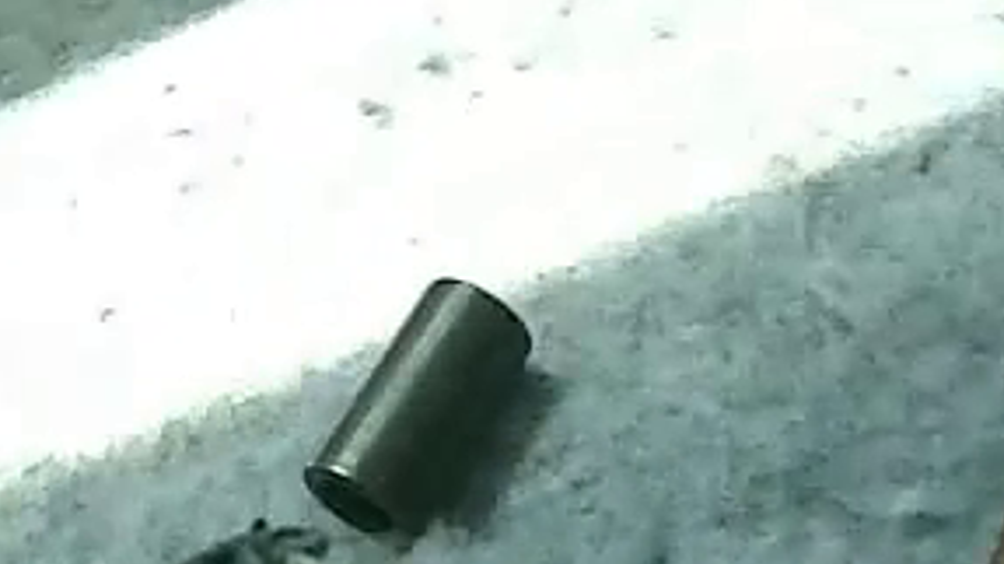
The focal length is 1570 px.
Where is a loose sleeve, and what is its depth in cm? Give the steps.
Position in the image: (414, 408)
Endpoints: (352, 523), (500, 302)
Apparent size = √((500 - 352)² + (523 - 302)²) = 266 px
Real size ≈ 3.7 cm
Distance = focal length × real size / apparent size = 1570 × 3.7 / 266 = 21.8 cm
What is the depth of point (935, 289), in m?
0.22
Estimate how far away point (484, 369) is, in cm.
22.0
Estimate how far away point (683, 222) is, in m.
0.24
